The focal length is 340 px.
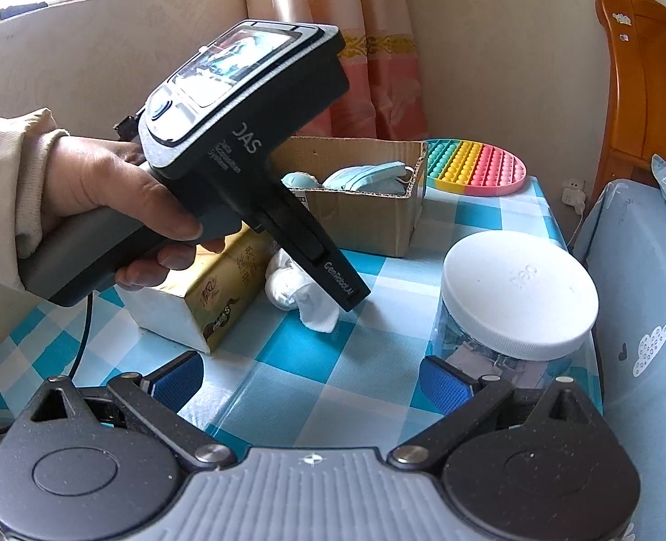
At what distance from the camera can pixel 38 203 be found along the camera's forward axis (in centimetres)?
10.7

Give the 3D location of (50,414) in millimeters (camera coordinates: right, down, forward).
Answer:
(-75, 38, 60)

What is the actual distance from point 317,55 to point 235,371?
0.658 ft

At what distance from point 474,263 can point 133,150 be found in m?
0.197

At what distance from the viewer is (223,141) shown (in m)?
0.112

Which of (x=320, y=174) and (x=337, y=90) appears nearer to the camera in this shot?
(x=337, y=90)

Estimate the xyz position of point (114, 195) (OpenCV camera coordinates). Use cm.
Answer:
(-9.2, -3.3, 11.8)

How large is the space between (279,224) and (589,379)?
0.767 feet

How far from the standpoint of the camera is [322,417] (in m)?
0.191

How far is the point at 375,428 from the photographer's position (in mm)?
182

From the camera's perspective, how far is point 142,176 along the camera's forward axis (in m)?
0.122

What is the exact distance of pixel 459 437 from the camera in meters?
0.062

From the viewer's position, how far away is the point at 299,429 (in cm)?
18.5

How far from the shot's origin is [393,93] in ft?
2.639

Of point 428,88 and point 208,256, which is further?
point 428,88

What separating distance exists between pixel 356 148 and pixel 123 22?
40.7 centimetres

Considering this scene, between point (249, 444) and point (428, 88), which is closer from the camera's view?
point (249, 444)
